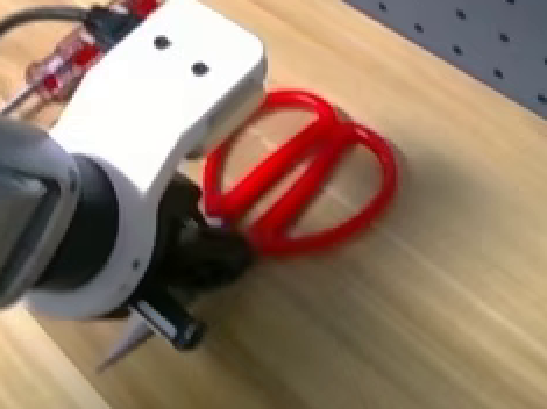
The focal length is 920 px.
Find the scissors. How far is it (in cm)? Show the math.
Position in the image: (320, 147)
Edge pixels: (244, 234), (355, 124)
Size in pixels = sqrt((355 - 244)**2 + (234 - 124)**2) = 156 px
True size ~ 7.7 cm
Distance from the camera = focal length * true size / size in pixels = 920 * 7.7 / 156 = 45.4 cm
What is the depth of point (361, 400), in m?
0.358
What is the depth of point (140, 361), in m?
0.385
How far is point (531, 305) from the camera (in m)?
0.370
